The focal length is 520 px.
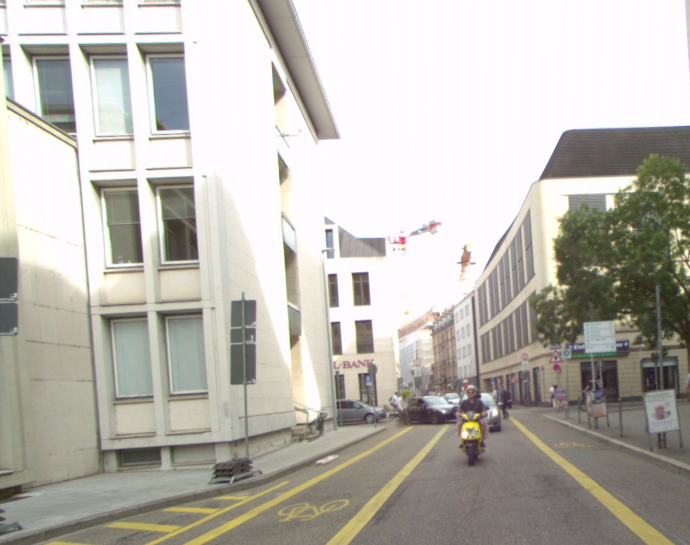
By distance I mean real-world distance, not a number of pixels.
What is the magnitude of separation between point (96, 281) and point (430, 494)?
396 inches

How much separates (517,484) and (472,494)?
41.9 inches

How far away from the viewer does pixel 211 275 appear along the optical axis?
1392 cm

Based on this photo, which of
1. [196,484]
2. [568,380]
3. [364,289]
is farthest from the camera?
[364,289]

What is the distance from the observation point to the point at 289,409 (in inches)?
712

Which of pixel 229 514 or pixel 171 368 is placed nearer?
pixel 229 514

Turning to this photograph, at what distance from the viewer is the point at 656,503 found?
6001 millimetres

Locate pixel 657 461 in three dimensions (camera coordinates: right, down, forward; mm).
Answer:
(6023, 3502, 8606)

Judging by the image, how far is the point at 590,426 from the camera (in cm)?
1545

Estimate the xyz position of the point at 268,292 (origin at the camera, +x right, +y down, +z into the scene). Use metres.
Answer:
(-2.21, 0.70, 17.61)

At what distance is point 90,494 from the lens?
36.7 feet

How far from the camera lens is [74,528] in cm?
827

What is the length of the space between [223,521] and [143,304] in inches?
295

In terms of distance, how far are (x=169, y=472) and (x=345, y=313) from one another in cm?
2858

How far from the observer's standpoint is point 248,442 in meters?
14.5

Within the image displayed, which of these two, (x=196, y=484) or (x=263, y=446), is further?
(x=263, y=446)

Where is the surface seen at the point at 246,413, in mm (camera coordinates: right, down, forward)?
(-2510, 3710, 14286)

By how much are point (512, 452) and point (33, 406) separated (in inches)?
422

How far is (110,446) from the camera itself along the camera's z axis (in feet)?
44.3

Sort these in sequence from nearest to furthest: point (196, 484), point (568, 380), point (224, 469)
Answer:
1. point (224, 469)
2. point (196, 484)
3. point (568, 380)

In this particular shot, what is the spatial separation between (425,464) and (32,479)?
7823mm

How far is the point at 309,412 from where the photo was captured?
20650 millimetres
